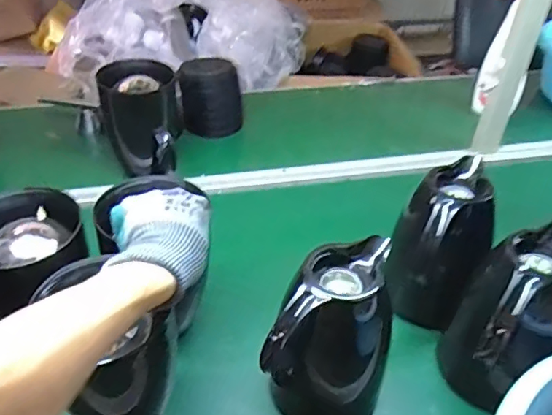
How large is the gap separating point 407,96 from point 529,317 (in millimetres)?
617

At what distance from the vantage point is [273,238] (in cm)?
91.6

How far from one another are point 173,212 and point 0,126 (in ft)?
2.182

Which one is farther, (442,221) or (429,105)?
(429,105)

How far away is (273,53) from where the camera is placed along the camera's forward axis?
5.078 ft

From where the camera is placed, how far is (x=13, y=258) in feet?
1.813

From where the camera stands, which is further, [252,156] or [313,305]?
[252,156]

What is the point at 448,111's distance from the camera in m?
1.074

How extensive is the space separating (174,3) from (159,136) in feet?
3.274

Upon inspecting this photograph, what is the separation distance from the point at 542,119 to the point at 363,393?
106.1 cm

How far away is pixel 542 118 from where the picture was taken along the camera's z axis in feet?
4.447

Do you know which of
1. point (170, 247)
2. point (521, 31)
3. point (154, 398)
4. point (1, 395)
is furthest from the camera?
point (521, 31)

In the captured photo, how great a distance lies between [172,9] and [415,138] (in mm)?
1026

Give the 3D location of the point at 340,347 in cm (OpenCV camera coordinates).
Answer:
(6.4, 14.0, 53.1)

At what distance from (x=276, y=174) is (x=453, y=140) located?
0.377 meters

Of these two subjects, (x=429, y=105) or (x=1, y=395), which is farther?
(x=429, y=105)

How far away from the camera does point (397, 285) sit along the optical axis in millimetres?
720

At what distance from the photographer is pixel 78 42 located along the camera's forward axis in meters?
1.646

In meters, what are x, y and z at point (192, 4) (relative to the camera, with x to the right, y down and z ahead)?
(-0.272, -0.661, 1.704)

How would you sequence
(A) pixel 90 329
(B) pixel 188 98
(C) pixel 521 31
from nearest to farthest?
(A) pixel 90 329
(C) pixel 521 31
(B) pixel 188 98

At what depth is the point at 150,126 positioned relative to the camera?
34.93 inches

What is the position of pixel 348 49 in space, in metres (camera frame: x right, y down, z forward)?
(0.262, -0.569, 1.903)

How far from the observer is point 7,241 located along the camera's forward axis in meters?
0.561
